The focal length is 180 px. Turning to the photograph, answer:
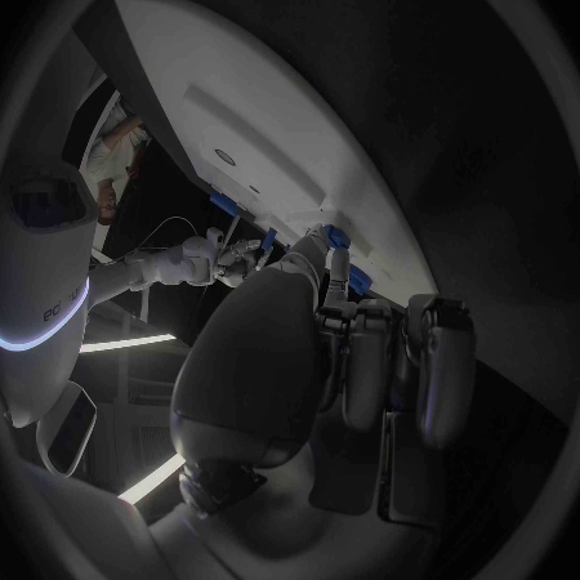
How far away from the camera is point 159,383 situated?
1977mm

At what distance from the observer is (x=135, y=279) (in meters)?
0.460

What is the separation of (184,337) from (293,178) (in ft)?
4.831

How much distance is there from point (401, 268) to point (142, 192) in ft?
4.836

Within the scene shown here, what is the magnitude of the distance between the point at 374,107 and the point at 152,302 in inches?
61.10

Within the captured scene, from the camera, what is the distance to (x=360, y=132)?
5.9 cm

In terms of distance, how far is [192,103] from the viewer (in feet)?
0.239

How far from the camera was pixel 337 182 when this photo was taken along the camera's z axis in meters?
0.092

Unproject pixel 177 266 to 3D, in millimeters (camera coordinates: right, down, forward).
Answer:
(-311, -51, 425)

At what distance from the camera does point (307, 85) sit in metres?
0.050

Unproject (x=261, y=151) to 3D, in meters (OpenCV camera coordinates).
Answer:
(-0.018, -0.068, 0.094)

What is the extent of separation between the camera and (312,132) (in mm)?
67

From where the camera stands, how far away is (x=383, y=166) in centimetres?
6.8

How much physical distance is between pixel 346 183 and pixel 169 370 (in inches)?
119.29

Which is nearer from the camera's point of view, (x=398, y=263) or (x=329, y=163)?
(x=329, y=163)

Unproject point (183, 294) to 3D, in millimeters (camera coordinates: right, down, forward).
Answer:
(-792, 31, 1174)

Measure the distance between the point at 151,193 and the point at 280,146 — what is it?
53.02 inches

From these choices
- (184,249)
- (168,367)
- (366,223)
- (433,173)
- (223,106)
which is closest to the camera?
(433,173)

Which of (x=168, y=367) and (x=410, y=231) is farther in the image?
(x=168, y=367)

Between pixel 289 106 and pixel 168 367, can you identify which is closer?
pixel 289 106

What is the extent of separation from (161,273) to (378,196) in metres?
0.572

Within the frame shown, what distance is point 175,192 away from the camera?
3.119 ft

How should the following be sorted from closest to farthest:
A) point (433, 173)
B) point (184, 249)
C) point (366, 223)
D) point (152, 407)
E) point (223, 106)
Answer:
point (433, 173), point (223, 106), point (366, 223), point (184, 249), point (152, 407)
